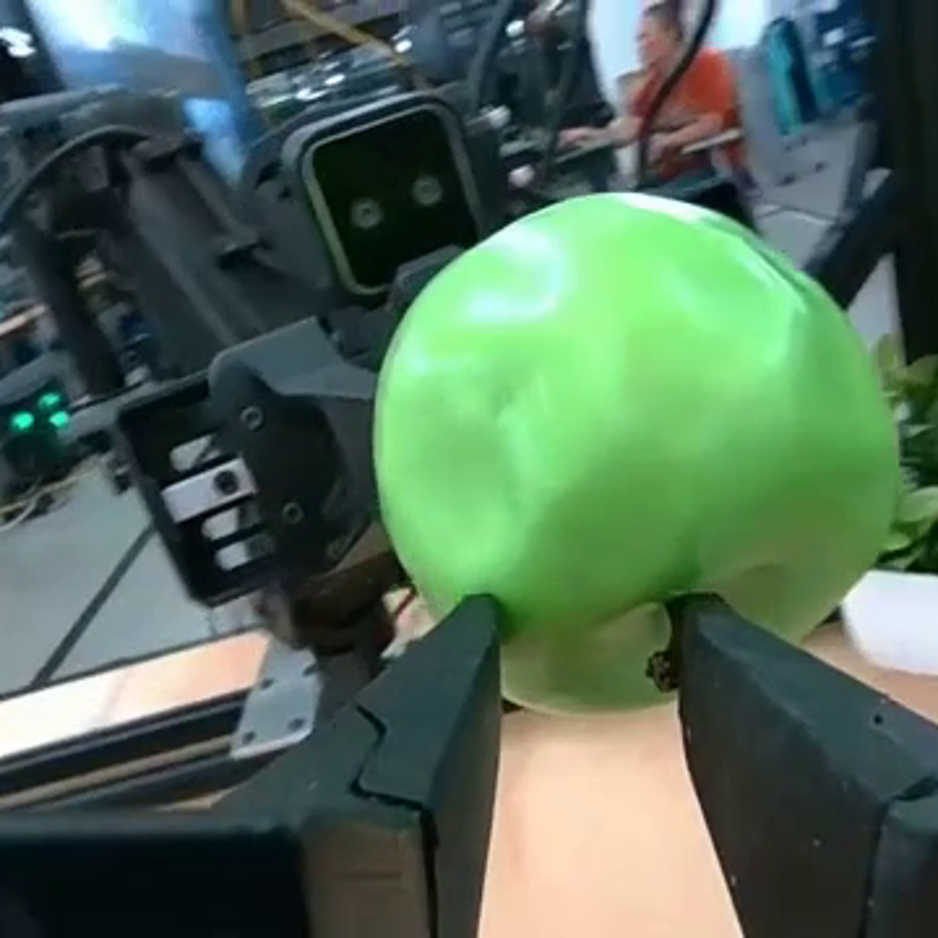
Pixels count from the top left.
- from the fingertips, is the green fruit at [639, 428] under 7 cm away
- Yes.
